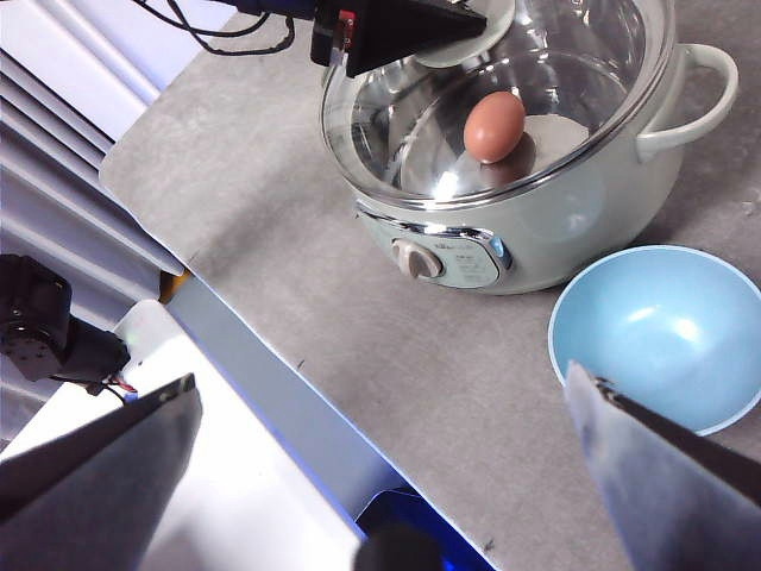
width check, the brown egg near (x=494, y=126) vs 4 inches: is it wider
(yes/no)

no

How much is the distance from the brown egg near (x=494, y=126) to the white platform near (x=239, y=477)? Roughly is fine.

About 14 inches.

